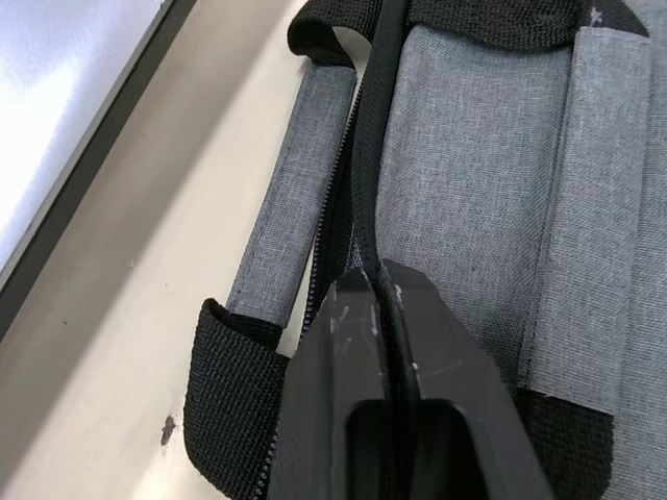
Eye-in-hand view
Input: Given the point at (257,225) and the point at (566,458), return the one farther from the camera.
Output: The point at (257,225), it's more distant.
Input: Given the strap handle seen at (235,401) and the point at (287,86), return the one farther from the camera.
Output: The point at (287,86), it's more distant.
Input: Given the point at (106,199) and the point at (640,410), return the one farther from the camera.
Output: The point at (106,199), it's more distant.
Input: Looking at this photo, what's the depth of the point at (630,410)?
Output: The depth is 9.0 cm.
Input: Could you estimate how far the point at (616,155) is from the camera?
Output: Roughly 10.1 cm from the viewpoint.
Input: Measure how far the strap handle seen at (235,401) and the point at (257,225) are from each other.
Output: It comes to 4.9 cm.
